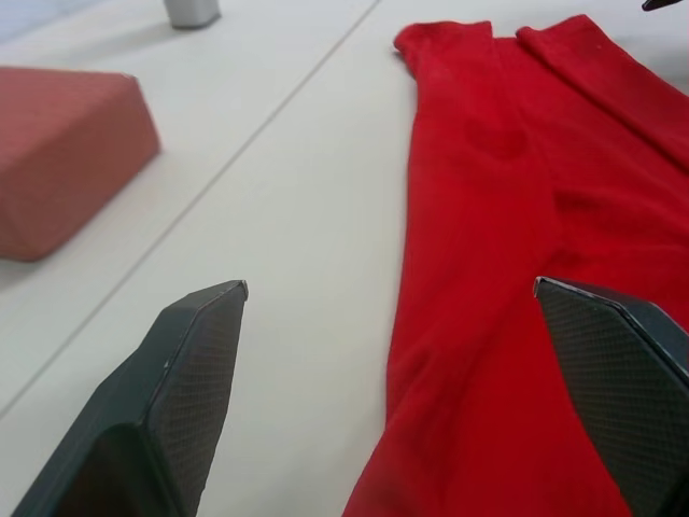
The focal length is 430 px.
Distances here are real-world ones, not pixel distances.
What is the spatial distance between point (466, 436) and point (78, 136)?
0.249 m

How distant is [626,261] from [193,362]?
0.190 m

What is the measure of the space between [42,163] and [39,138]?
1.6 cm

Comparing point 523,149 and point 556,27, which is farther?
point 556,27

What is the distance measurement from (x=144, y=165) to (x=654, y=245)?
11.80 inches

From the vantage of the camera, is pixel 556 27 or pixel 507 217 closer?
pixel 507 217

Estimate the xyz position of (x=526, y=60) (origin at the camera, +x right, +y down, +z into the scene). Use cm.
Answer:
(14.7, -15.8, 33.8)

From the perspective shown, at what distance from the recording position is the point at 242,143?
1.018ft

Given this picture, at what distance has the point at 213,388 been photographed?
2.93 inches

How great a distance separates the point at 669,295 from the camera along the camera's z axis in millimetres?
170

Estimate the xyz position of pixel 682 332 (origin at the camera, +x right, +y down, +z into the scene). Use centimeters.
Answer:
(5.3, 1.2, 6.5)

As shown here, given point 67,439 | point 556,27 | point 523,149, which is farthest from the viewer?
point 556,27

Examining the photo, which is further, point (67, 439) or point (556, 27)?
point (556, 27)

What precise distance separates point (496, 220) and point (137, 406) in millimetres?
189

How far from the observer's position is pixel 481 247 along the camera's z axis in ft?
0.645

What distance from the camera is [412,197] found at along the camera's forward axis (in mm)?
225

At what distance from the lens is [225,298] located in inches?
3.38

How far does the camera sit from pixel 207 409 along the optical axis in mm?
71

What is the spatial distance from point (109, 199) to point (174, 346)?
0.237 metres

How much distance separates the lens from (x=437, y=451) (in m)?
0.133

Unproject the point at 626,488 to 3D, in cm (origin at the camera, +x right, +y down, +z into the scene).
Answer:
(4.6, 3.7, 6.8)

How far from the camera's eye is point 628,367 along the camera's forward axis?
6.7cm

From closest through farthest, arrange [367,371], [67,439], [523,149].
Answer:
1. [67,439]
2. [367,371]
3. [523,149]
